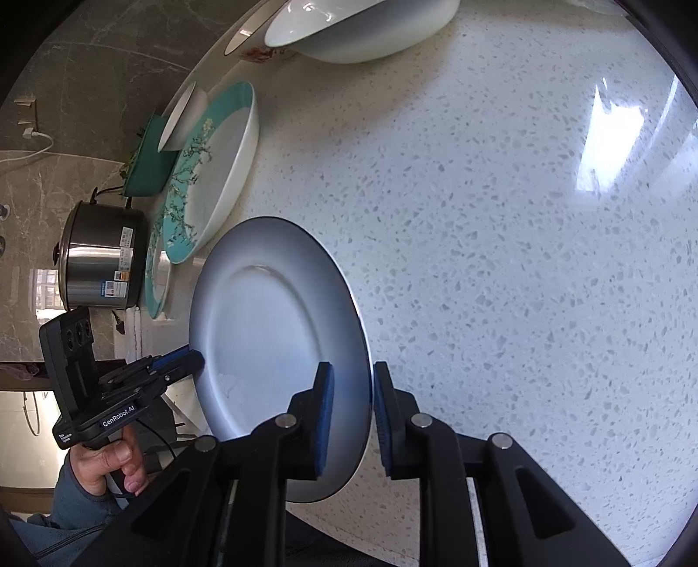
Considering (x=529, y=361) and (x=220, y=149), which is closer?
(x=529, y=361)

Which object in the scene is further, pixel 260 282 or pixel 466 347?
pixel 260 282

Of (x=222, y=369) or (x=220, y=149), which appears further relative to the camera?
(x=220, y=149)

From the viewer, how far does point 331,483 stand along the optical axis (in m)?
0.13

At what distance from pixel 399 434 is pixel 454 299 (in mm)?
66

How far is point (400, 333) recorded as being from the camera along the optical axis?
0.13 meters

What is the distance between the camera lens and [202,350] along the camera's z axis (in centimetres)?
21.3

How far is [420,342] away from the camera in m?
0.12

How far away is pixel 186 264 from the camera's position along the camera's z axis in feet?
0.92

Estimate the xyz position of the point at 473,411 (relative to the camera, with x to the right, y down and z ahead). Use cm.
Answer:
(5.7, 5.1, 10.6)

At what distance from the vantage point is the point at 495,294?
0.335 ft

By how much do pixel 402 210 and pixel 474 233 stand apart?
3.9 cm

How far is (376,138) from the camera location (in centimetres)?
13.5

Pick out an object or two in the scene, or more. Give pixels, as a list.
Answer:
- steel pot (104, 266)

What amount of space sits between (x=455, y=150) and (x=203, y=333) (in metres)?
0.23

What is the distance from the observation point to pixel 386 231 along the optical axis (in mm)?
133

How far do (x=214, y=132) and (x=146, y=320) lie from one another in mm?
405

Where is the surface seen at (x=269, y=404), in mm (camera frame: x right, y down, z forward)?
(-56, 71, 168)
